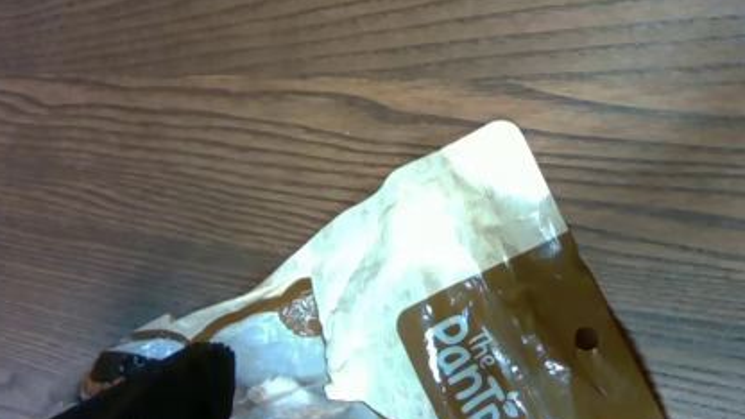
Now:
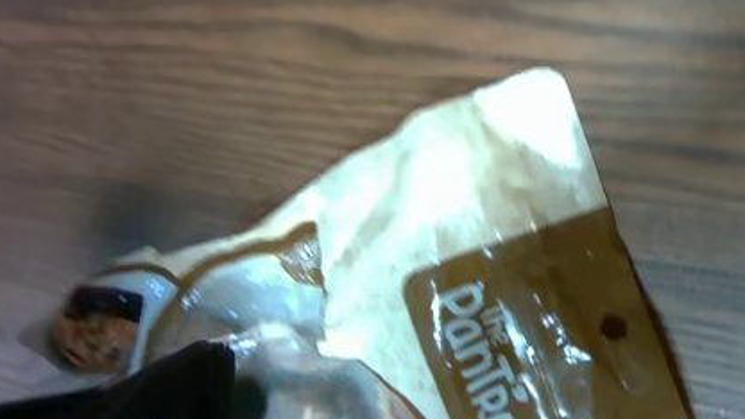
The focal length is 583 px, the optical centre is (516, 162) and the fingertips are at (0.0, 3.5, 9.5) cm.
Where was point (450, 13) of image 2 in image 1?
[471, 89]
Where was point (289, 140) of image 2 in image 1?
[316, 199]
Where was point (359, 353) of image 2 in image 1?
[362, 394]
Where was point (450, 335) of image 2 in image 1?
[442, 362]
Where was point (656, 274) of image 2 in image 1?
[655, 325]
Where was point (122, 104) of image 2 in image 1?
[157, 163]
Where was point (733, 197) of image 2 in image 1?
[724, 257]
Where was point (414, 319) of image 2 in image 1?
[409, 351]
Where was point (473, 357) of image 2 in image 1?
[465, 380]
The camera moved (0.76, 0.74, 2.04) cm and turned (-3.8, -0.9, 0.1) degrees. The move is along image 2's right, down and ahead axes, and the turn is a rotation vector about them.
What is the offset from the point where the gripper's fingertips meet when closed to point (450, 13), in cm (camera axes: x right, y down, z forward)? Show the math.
In image 1: (471, 89)
Lens distortion: small
With the camera's turn undone = (471, 89) rotated by (3.8, 0.9, -0.1) degrees = (480, 50)
Shift in y = 50 - 13 = 37 px
Pixels from centre = 50 - 162 = -112 px
Depth = (focal length * move down - pixels from centre * move ahead) / shift = (583 * 0.74 - (-112) * 2.04) / 37 = (431.42 - (-228.48)) / 37 = 659.9 / 37 = 17.8 cm
Right of the camera = (x - centre x) * depth / focal length = (450 - 516) * 17.8 / 583 = -2.0 cm
Down from the camera = (y - centre y) * depth / focal length = (13 - 162) * 17.8 / 583 = -4.5 cm
Offset = (right, down, depth) - fingertips = (-2.0, -4.5, 17.8) - (0.0, 3.5, 9.5) = (-2.0, -8.0, 8.3) cm
Would the fingertips close on that exact spot? no
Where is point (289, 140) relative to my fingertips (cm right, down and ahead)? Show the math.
In image 1: (316, 199)
Lens distortion: small
With the camera's turn undone = (316, 199) rotated by (3.8, 0.9, -0.1) degrees = (327, 161)
Shift in x = 327 - 289 = 38 px
Pixels from centre = 327 - 516 = -189 px
Depth = (focal length * move right - pixels from centre * move ahead) / shift = (583 * 0.76 - (-189) * 2.04) / 38 = (443.08 - (-385.56)) / 38 = 828.64 / 38 = 21.8 cm
Right of the camera = (x - centre x) * depth / focal length = (289 - 516) * 21.8 / 583 = -8.5 cm
Down from the camera = (y - centre y) * depth / focal length = (140 - 162) * 21.8 / 583 = -0.8 cm
Offset = (right, down, depth) - fingertips = (-8.5, -0.8, 21.8) - (0.0, 3.5, 9.5) = (-8.5, -4.3, 12.3) cm
Would the fingertips close on that exact spot? no
